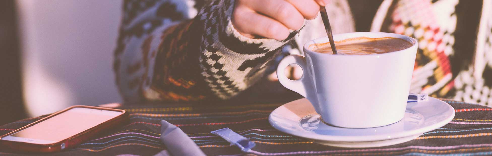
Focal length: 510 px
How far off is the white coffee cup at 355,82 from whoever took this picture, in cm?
Roughly 41.0 centimeters from the viewpoint.

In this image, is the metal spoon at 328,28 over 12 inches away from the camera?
Yes.

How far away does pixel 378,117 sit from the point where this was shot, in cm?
Roughly 42.3 centimeters from the viewpoint.

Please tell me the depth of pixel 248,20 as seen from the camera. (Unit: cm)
That's 43.1 centimeters.

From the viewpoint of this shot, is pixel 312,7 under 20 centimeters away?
No.

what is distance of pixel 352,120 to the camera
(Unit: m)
About 0.428 meters from the camera.

